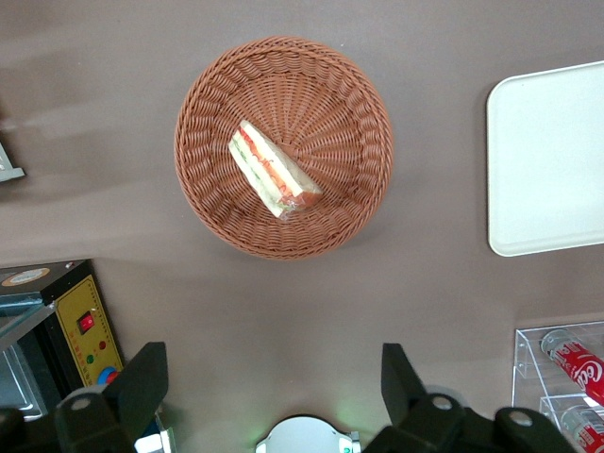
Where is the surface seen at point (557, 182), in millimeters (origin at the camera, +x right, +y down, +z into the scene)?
(377, -73, 542)

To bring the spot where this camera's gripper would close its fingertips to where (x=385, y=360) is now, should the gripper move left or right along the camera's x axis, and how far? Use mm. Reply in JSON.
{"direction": "right", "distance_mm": 43}

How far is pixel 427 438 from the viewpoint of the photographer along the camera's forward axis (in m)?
0.087

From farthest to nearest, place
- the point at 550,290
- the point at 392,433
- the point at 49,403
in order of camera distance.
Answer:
the point at 550,290, the point at 49,403, the point at 392,433

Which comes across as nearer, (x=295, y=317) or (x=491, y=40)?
(x=491, y=40)

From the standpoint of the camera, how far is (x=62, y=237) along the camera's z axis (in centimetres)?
59.3

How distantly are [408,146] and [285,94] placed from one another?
0.191 metres

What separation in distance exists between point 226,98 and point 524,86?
41.2 centimetres

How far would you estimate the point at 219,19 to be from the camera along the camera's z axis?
0.486 m

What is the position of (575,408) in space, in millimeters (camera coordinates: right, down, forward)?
(482, 315, 649)

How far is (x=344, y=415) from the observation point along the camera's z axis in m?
0.694

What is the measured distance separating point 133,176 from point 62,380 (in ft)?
1.023

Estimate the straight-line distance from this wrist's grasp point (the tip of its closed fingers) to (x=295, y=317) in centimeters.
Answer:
47.5

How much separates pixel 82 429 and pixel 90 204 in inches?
22.18

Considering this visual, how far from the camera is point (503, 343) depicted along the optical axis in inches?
24.97

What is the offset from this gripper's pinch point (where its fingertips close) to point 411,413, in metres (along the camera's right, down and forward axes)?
(0.042, -0.002, -0.063)

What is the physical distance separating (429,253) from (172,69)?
0.472m

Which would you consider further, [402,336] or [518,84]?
[402,336]

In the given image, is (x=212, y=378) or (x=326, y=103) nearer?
(x=326, y=103)

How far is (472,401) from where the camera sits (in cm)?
67.6

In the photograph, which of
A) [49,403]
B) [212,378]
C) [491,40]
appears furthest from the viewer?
[212,378]

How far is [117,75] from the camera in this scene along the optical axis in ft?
1.679

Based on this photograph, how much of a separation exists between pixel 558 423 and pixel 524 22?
671mm

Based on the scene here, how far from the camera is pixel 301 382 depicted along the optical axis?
0.672 metres

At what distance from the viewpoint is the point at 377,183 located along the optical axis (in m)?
0.494

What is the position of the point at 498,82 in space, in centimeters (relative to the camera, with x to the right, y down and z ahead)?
(26.8, -20.6, 50.2)

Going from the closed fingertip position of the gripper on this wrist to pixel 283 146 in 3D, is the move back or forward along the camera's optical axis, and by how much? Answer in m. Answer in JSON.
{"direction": "forward", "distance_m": 0.352}
